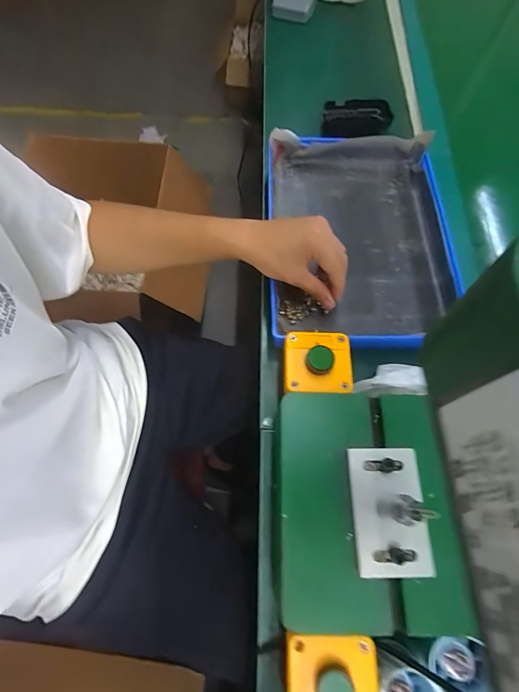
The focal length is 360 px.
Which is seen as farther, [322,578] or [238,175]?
[238,175]

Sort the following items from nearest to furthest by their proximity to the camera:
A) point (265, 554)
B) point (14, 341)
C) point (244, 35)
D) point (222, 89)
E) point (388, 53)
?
1. point (14, 341)
2. point (265, 554)
3. point (388, 53)
4. point (244, 35)
5. point (222, 89)

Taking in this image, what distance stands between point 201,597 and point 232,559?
0.06m

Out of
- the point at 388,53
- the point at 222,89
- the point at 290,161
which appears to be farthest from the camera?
the point at 222,89

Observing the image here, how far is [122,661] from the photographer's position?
2.142 ft

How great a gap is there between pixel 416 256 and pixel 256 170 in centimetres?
100.7

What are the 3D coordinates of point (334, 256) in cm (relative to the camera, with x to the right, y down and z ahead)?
(8.0, -9.7, 38.4)

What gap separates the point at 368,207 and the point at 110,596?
2.050 feet

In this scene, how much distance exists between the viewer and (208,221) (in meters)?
0.41

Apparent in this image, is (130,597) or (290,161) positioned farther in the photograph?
(290,161)

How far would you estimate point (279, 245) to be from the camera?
0.38m

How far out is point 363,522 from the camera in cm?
30.1

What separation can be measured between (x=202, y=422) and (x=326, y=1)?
0.87 m

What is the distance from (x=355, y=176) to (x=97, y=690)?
93.1 cm

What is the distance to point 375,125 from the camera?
0.59 m

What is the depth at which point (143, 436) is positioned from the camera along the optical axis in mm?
575

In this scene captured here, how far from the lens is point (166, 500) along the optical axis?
539mm

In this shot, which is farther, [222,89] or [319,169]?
[222,89]

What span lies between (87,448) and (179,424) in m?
0.20

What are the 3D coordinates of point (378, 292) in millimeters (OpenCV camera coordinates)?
(156, -70, 467)

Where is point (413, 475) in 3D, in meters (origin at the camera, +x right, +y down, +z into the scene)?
(0.136, 0.115, 0.315)

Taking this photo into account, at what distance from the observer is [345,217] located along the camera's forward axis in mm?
505

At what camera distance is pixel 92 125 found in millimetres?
1581
